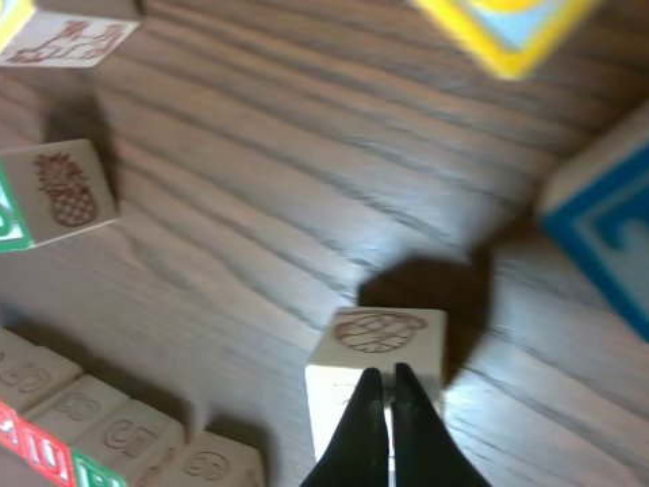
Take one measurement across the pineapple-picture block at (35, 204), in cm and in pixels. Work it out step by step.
True size ≈ 2.9 cm
Endpoints: (21, 148), (45, 243)
Size in pixels = √((45 − 21)² + (243 − 148)²) = 98 px
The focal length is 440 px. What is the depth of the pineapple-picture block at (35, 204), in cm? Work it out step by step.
Depth = focal length × true size / size in pixels = 440 × 2.9 / 98 = 13.0 cm
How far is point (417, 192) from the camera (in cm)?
11.3
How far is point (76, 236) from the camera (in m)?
0.174
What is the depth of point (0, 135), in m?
0.171
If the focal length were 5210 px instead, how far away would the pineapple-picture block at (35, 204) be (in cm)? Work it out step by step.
Depth = focal length × true size / size in pixels = 5210 × 2.9 / 98 = 154.2 cm
